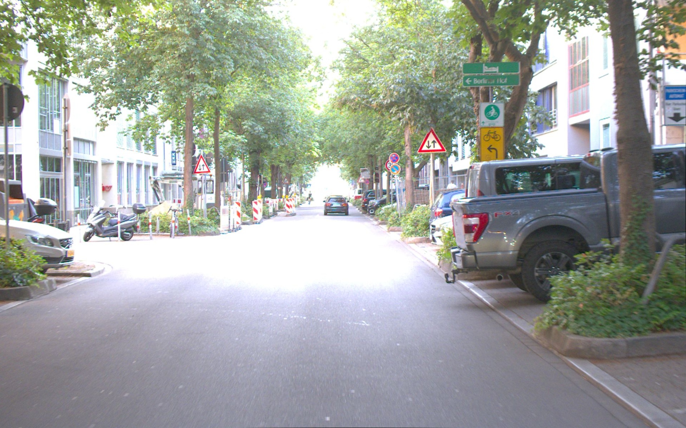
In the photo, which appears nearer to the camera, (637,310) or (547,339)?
(637,310)

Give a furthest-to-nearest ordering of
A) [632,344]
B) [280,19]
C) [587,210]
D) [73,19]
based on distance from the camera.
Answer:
[280,19] → [73,19] → [587,210] → [632,344]

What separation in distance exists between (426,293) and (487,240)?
2.61 m

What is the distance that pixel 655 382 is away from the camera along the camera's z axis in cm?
971

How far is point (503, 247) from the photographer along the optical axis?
1600 centimetres

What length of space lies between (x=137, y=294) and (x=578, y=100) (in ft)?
99.0

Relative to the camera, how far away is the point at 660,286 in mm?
11588

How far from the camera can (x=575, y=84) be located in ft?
152

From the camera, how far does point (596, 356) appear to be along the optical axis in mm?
10832

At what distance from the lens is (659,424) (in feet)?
26.7

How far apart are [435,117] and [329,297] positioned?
18.1 meters

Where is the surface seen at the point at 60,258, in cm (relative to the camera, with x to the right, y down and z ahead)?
(-483, 83, 2112)

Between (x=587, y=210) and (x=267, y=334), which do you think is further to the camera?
(x=587, y=210)

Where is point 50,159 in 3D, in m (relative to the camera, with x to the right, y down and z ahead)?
(-11.26, -1.94, 47.48)

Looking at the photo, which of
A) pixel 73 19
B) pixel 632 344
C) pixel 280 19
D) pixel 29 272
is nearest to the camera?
pixel 632 344

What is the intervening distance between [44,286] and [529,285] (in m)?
7.23

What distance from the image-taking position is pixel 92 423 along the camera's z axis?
8.19 m

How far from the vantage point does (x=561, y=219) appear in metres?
15.9

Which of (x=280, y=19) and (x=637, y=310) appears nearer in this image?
(x=637, y=310)

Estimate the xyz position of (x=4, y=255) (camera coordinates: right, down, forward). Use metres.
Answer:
(-5.06, 0.68, 18.42)

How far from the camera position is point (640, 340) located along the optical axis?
430 inches

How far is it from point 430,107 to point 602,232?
2178cm

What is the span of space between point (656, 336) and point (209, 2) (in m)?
34.3
